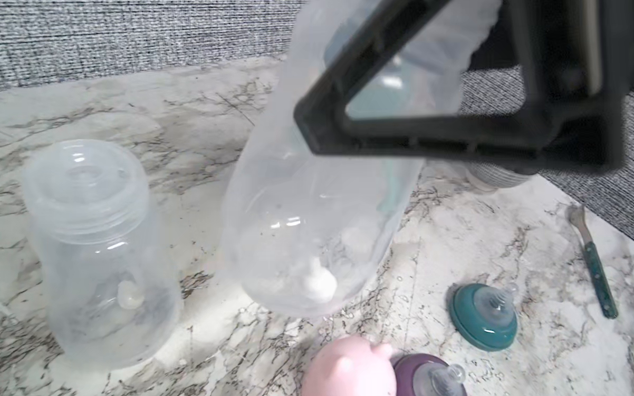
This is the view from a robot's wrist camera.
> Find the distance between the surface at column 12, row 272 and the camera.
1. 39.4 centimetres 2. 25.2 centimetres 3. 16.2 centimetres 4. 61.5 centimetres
2.
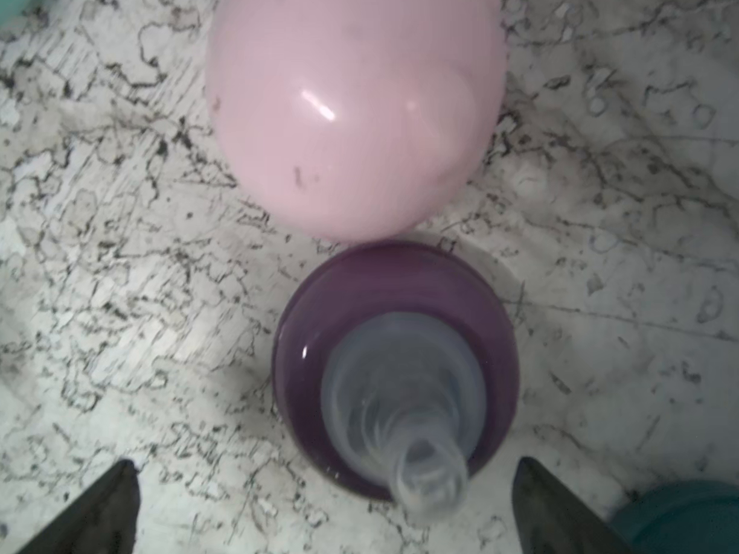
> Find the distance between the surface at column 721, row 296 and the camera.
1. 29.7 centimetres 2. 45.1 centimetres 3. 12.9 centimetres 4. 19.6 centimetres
3.
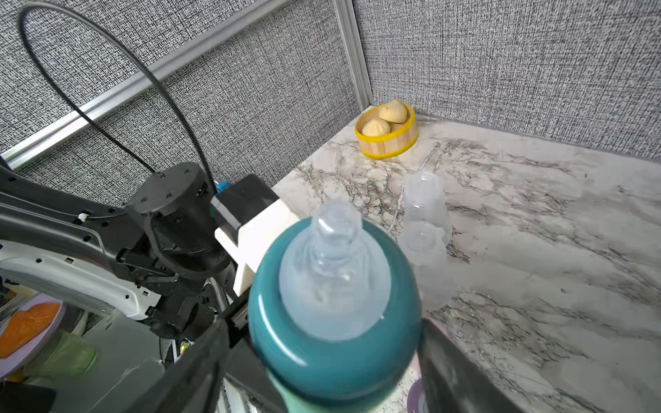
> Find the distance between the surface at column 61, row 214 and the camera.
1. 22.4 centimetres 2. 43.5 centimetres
1.
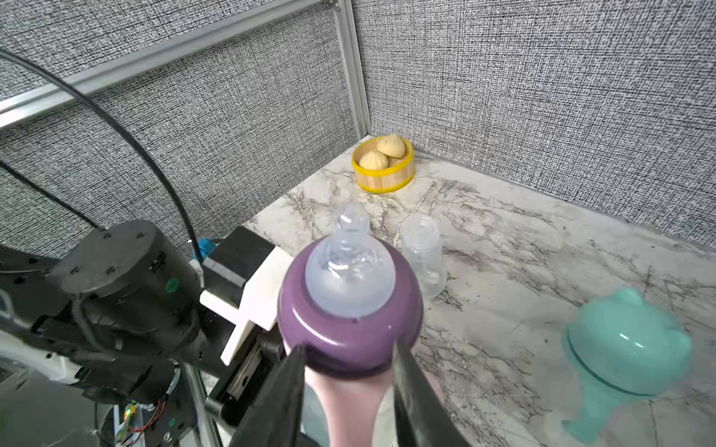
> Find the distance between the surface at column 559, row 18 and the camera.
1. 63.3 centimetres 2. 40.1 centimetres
2.
